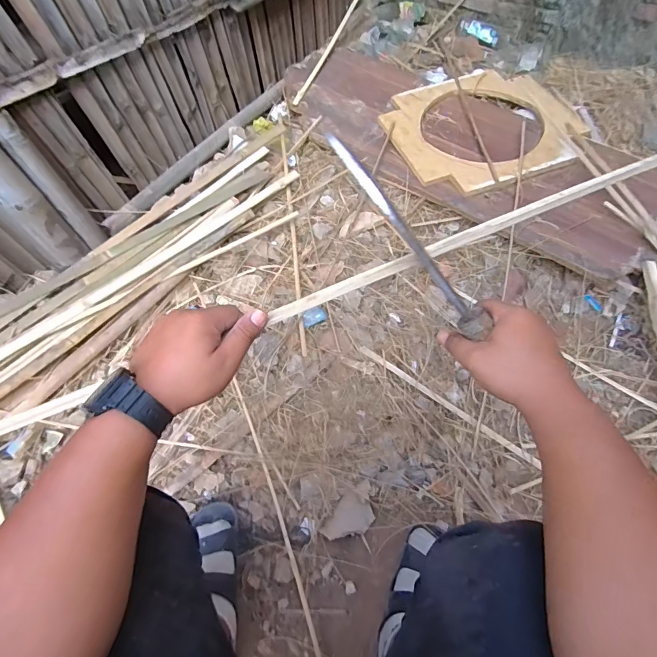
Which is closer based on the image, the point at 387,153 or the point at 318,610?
the point at 318,610

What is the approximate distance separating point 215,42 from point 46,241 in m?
0.678

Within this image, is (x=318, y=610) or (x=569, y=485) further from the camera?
(x=318, y=610)

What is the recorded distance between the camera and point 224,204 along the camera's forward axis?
104.6 cm

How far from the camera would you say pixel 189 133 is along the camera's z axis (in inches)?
44.19

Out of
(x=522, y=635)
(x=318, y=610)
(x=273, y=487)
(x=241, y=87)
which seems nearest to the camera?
(x=522, y=635)

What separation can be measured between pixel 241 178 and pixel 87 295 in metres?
0.486

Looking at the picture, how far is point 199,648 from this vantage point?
0.349 meters

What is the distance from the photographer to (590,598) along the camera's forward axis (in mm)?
247

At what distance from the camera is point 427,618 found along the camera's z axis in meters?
0.337

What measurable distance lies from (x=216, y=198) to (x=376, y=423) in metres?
0.707

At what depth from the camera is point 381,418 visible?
807 millimetres

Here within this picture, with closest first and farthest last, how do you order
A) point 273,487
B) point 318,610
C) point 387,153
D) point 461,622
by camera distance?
point 461,622, point 318,610, point 273,487, point 387,153

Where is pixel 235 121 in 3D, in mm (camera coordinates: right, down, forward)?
(-283, -626, 1209)

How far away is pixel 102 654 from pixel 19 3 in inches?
39.79

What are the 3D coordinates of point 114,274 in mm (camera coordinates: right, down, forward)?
(-502, -126, 939)

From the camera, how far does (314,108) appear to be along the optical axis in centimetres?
122.7

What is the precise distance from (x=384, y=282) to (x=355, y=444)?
41.0 centimetres

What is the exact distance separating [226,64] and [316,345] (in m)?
0.855

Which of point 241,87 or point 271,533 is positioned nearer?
point 271,533

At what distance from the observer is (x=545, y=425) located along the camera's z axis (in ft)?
1.023

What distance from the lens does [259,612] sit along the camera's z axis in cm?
65.7

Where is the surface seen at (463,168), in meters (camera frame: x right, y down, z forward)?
(0.348, -0.414, 1.027)
